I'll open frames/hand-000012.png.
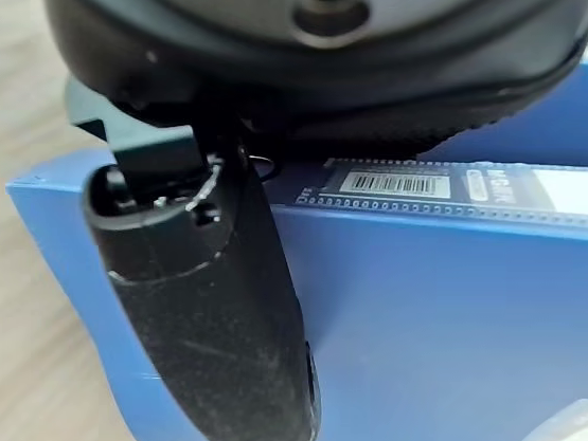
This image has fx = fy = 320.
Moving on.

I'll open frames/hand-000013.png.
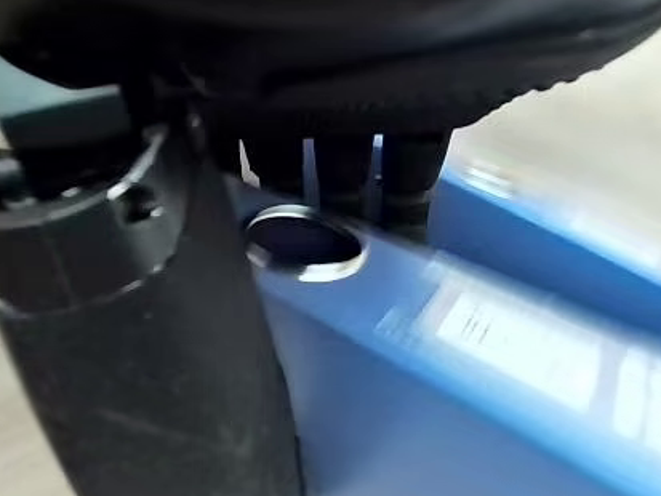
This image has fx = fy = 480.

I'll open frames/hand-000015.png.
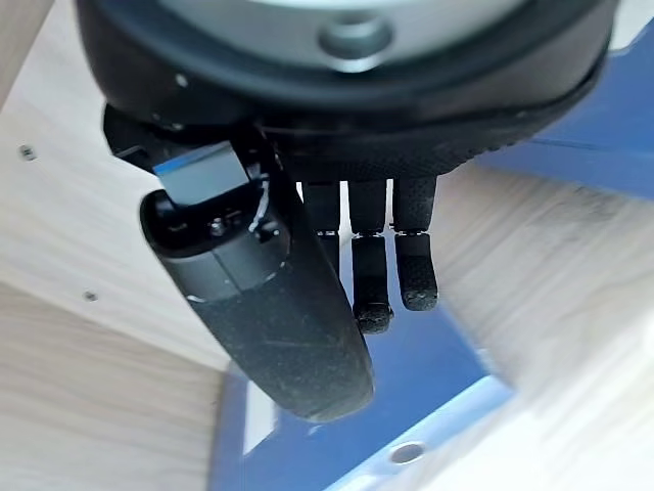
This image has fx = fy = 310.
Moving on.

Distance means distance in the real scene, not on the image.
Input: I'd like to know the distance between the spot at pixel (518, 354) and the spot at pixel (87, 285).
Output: Approximately 15.3 inches.
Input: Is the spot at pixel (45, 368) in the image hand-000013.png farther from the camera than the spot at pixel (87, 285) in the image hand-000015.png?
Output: No.
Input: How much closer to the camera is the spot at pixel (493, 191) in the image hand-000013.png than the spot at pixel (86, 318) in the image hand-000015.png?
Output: 7.8 inches.
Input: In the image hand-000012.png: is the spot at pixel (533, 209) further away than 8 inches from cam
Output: No.
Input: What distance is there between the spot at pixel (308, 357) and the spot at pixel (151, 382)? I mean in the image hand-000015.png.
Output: Approximately 12.9 inches.
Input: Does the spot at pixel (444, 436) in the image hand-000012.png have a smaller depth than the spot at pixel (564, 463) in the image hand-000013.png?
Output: No.
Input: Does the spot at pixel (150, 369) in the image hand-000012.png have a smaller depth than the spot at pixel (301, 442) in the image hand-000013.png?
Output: No.
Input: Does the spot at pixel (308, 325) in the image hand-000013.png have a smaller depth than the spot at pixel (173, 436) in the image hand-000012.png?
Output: Yes.
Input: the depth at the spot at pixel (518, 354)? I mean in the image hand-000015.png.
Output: Approximately 7.2 inches.
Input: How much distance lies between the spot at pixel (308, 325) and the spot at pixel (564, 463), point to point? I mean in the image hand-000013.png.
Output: Approximately 1.6 inches.
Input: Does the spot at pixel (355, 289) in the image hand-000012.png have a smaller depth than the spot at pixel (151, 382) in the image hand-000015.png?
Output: Yes.
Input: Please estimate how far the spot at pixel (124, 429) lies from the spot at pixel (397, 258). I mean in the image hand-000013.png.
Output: Approximately 2.1 inches.
